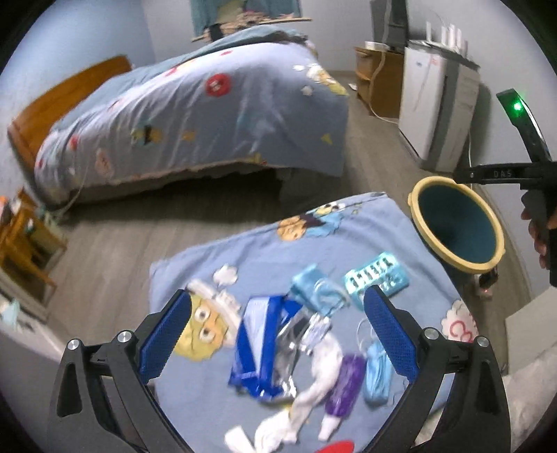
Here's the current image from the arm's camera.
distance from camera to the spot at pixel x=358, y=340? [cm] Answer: ~26.2 cm
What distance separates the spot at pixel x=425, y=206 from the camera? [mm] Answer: ~441 mm
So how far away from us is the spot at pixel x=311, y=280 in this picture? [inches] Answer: ~11.8 in
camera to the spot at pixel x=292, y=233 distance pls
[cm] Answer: ~39.5 cm
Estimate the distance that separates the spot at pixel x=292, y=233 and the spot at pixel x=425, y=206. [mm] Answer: ~350 mm
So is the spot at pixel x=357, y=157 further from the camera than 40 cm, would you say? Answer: yes
